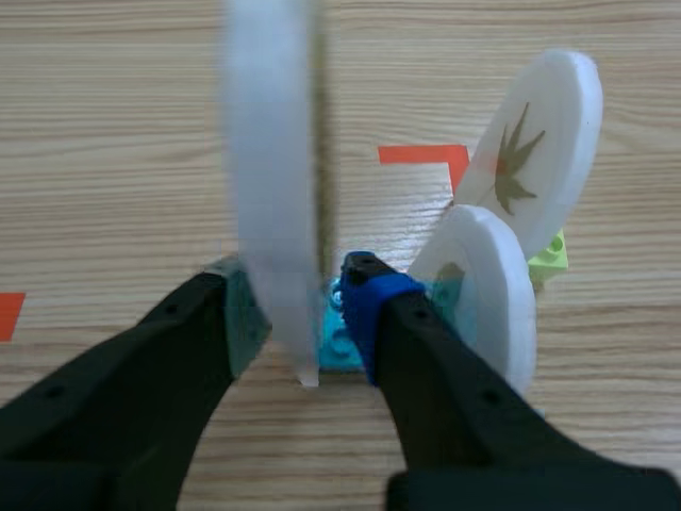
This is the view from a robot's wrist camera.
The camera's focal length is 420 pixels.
How much farther from the camera is the table seen at 108,106 than the lime-green block seen at 552,257? Give it in inches.
Answer:
1.7
How much farther from the camera is the surface at 228,219 than the surface at 400,327? Give it in inches.
Answer:
3.9
Depth estimate for the surface at 338,438, please. Give it in inches.
Answer:
6.0
From the camera's point of view, which is nearer: the surface at 613,412 or the surface at 395,384?
Answer:
surface at 395,384
Determine the distance from the lime-green block seen at 552,257 to the table seen at 108,106. Give it in inches.
Answer:
8.5
